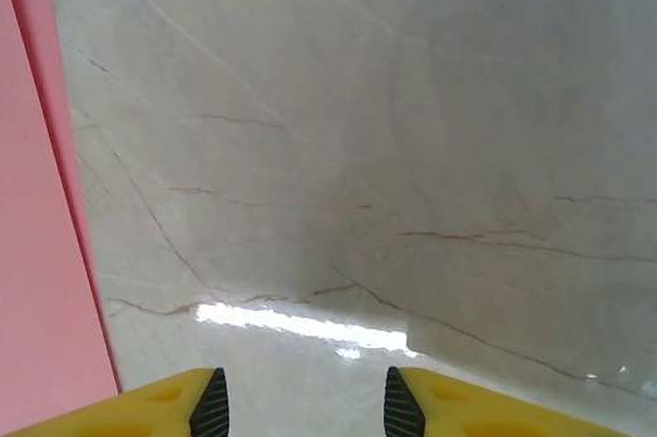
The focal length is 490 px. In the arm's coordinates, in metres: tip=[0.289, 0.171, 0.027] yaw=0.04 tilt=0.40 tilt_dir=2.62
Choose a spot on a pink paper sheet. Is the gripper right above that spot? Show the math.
Pink paper sheet: pixel (4, 346)
Going straight down, the gripper lands at: (333, 344)
Error right in the image ~ -0.107 m
Error up in the image ~ -0.022 m
Image right, in the arm's axes = (cos(yaw), sin(yaw)) = (cos(0.04), sin(0.04)) = (0.999, 0.040)
Image up, in the arm's axes = (-sin(yaw), cos(yaw)) = (-0.040, 0.999)
Move = error right * image right + error up * image up = -0.107 * (0.999, 0.040) + (-0.022) * (-0.040, 0.999) = (-0.106, -0.026) m
New position = tip + move = (0.289, 0.171) + (-0.106, -0.026) = (0.183, 0.145) m
Distance to move = sqrt((-0.106)**2 + (-0.026)**2) = 0.109 m
Lined up (within 0.02 m)? 0.109 >= 0.02, so no
